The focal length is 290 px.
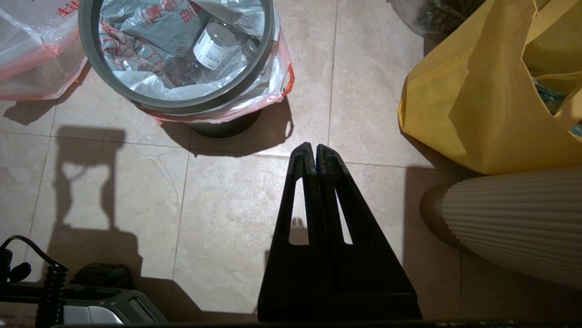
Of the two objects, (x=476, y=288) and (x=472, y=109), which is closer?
(x=472, y=109)

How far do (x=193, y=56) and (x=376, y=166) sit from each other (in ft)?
1.437

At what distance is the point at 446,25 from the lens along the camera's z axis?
646 millimetres

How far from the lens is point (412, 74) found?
0.615m

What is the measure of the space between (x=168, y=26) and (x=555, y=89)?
0.624m

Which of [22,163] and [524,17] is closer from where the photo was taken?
[524,17]

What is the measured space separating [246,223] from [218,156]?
16.1 centimetres

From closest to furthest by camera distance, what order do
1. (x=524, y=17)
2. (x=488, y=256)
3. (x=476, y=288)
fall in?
(x=524, y=17) → (x=488, y=256) → (x=476, y=288)

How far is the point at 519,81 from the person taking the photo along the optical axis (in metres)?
0.363

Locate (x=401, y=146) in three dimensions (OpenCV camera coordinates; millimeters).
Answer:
(252, -45, 657)

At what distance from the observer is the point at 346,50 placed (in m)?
0.669

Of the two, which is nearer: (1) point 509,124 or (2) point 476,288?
(1) point 509,124

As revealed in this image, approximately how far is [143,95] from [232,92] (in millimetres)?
123

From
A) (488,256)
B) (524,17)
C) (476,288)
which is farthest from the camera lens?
(476,288)

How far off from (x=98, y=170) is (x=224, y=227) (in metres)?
0.306

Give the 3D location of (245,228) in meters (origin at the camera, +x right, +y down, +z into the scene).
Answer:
(-0.096, 0.134, 0.634)

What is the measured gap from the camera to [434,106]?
541 millimetres

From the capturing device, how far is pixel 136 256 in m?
0.616

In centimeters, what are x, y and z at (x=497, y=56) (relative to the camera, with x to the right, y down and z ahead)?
(29.5, -15.6, 40.8)

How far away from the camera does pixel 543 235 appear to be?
342 mm

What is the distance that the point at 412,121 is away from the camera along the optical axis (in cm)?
60.6

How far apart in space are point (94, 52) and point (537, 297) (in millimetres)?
956

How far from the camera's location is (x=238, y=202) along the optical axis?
25.26 inches
